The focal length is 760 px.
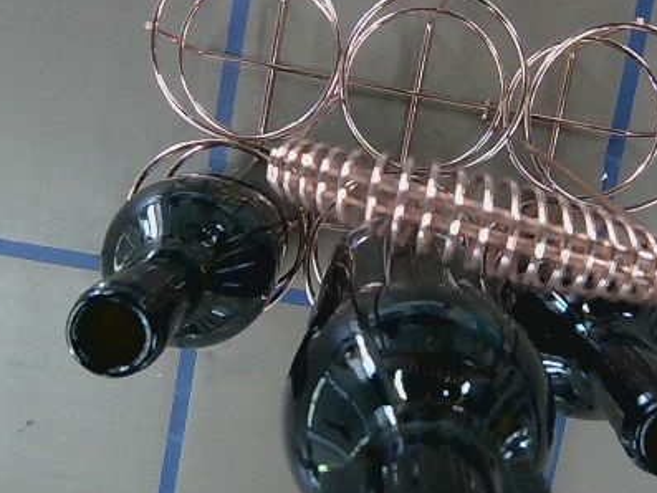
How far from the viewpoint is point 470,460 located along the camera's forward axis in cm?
15.0

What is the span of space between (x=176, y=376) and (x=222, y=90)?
180 mm

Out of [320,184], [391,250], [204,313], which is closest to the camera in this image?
[320,184]

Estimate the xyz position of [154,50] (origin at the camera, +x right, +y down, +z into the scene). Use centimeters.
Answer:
(-10.3, -11.6, 45.8)

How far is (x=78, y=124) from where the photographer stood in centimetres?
47.0

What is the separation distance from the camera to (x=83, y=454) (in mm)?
500

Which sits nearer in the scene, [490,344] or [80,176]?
[490,344]

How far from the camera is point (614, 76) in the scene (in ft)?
1.461

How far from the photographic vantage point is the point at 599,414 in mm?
314

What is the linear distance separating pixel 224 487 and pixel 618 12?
382 millimetres

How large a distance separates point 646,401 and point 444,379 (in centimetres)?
8.9

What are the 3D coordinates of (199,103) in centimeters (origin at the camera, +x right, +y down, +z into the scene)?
(-7.7, -8.6, 46.2)

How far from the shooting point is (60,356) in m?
0.492

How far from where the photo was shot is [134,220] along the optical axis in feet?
1.035

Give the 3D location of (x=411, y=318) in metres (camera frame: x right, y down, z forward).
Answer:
(0.021, 0.018, 0.190)

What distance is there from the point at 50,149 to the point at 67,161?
0.47 inches

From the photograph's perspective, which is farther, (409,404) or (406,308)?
(406,308)

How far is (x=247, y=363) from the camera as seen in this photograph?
485 millimetres

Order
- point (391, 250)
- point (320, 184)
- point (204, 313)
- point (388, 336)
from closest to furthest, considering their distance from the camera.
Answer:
point (320, 184) < point (388, 336) < point (391, 250) < point (204, 313)

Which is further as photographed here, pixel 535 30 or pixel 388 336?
pixel 535 30

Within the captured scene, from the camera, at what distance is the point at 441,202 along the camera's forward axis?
0.150 m

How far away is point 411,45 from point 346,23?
4.0 centimetres

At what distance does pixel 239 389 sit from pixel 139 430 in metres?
0.069
